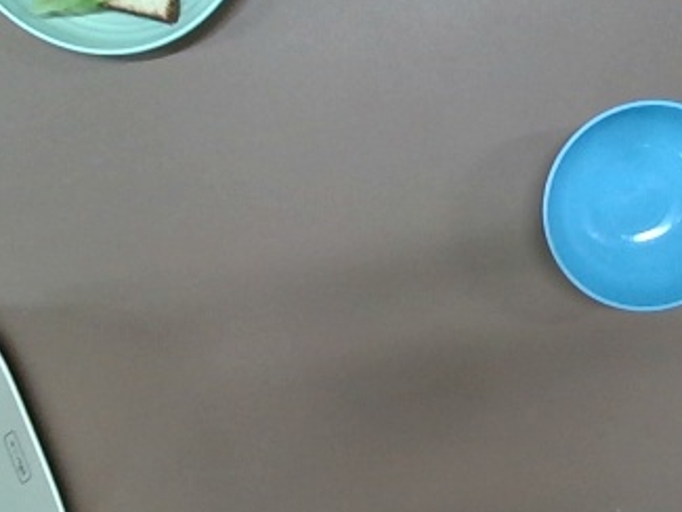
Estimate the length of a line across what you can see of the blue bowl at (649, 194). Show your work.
Real size ≈ 13.5 cm
Edge pixels: (649, 101), (649, 309)
Apparent size = 309 − 101 = 208 px
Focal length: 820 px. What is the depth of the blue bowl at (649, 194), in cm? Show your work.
Depth = focal length × real size / apparent size = 820 × 13.5 / 208 = 53.2 cm
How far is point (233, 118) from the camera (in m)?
0.553
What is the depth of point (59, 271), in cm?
58.1
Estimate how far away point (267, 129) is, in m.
0.555
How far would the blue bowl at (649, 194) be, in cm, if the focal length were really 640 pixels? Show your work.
Depth = focal length × real size / apparent size = 640 × 13.5 / 208 = 41.5 cm
